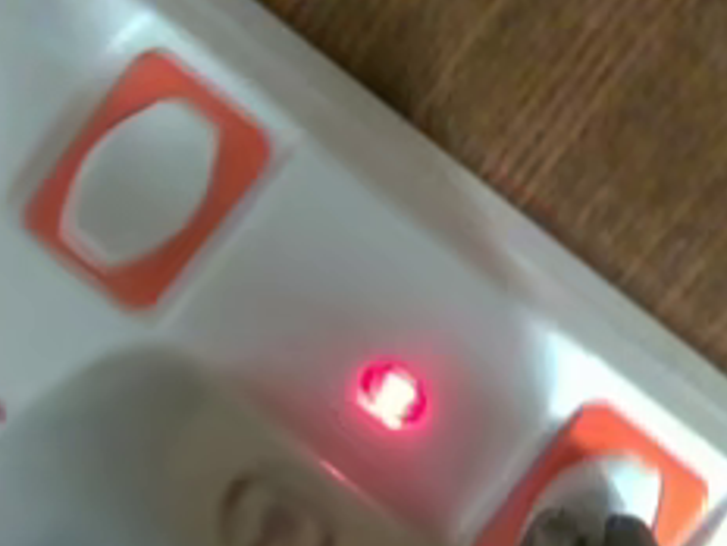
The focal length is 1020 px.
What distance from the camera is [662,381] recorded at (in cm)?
10.2

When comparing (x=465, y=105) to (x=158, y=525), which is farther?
(x=465, y=105)

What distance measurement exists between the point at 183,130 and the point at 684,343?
5.7 centimetres

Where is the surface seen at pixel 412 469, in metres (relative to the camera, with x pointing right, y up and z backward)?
(0.005, -0.019, -0.103)

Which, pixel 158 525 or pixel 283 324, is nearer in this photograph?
pixel 158 525

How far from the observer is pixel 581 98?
10.8 centimetres

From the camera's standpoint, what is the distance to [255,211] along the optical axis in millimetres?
102

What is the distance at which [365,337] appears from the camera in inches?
3.99

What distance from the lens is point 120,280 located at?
0.11m

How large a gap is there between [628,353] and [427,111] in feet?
0.12

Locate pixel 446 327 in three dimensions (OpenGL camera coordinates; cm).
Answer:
(0.8, -0.5, -9.9)

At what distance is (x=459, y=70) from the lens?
11.2 cm

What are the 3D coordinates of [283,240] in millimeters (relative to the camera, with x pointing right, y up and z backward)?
(-7, 3, -101)

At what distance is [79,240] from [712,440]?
65mm

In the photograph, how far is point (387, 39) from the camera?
0.374 ft

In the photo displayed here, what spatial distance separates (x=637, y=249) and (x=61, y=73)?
2.41 inches

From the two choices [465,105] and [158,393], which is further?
[465,105]

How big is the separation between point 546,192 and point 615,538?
0.138 feet

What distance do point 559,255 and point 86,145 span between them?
49mm

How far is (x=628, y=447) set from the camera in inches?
3.83

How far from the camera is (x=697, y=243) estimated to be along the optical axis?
108mm
